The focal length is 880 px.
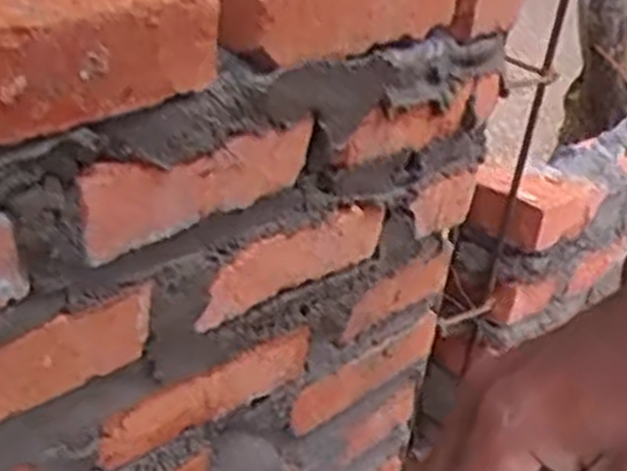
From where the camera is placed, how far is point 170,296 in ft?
1.416

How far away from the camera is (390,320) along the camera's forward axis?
0.613 meters

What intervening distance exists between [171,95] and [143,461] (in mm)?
207

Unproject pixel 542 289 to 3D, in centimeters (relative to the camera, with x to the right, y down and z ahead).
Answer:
(20.5, 4.9, 81.6)

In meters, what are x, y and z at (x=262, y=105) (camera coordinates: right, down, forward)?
(-0.024, -0.062, 0.424)

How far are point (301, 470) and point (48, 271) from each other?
30.2 centimetres

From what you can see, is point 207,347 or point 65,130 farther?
point 207,347

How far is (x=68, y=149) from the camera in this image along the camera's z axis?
1.139 feet

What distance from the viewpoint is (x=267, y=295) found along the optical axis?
0.493 m

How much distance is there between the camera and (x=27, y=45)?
310 millimetres

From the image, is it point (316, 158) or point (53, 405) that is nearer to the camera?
point (53, 405)

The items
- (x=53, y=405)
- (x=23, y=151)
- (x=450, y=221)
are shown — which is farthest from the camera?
(x=450, y=221)

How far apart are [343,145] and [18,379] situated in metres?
0.211

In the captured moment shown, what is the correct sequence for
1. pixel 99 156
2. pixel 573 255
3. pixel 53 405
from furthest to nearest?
pixel 573 255
pixel 53 405
pixel 99 156

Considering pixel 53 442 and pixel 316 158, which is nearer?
pixel 53 442

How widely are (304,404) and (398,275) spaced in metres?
0.107

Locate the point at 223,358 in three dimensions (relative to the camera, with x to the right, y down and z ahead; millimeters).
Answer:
(-50, 68, 487)

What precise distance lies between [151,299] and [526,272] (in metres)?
0.442

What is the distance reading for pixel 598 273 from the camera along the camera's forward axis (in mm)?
876

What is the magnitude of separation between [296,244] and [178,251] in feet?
0.278

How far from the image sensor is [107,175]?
37.2 centimetres

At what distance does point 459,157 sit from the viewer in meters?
0.588

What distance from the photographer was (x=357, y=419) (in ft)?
2.088
